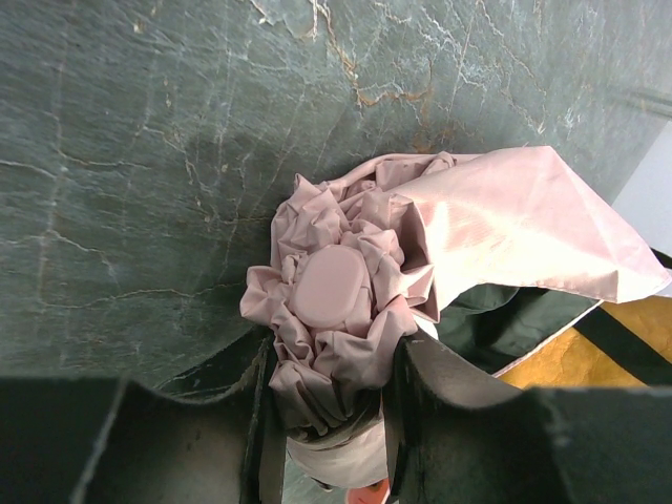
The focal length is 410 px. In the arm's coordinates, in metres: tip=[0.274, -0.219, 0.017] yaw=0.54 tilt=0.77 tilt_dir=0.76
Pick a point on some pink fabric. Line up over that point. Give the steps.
Pink fabric: at (442, 225)
Spot straight below the gripper: (305, 283)
Gap right in the picture ≈ 0.024 m
Gap up in the picture ≈ 0.037 m
Picture right, in the arm's axes = (cos(yaw), sin(yaw)) = (cos(0.54), sin(0.54)) = (0.858, 0.514)
Picture up, in the arm's axes = (-sin(yaw), cos(yaw)) = (-0.514, 0.858)
Move = gap right · picture right + gap up · picture up = 0.024 · (0.858, 0.514) + 0.037 · (-0.514, 0.858) = (0.002, 0.044) m
New position = tip + move = (0.274, -0.219) + (0.002, 0.044) = (0.276, -0.175) m
Length of the move = √(0.002² + 0.044²) = 0.044 m
Lined up before the move (within 0.02 m)? 0.044 ≥ 0.02, so no
